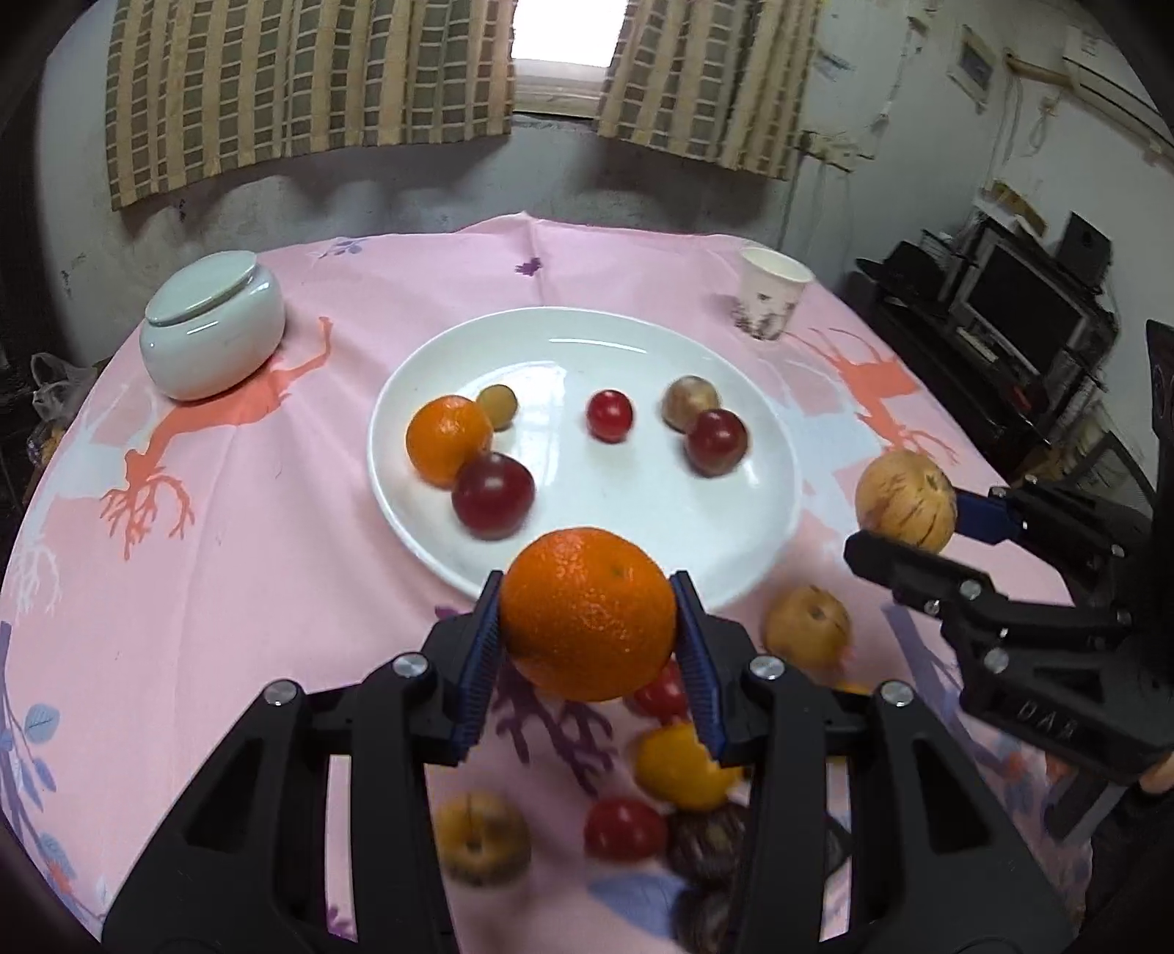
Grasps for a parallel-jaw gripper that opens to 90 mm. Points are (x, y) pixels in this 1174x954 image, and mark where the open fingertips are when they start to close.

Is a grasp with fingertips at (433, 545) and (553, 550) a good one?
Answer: No

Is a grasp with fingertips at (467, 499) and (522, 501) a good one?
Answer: No

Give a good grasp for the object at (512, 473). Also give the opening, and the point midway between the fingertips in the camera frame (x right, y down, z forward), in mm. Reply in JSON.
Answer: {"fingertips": [[429, 503], [561, 522]], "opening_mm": 69, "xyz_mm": [-47, 24, 224]}

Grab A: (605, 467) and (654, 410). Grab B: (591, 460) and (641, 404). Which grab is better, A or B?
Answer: B

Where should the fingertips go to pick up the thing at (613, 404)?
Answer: [[564, 425], [647, 421]]

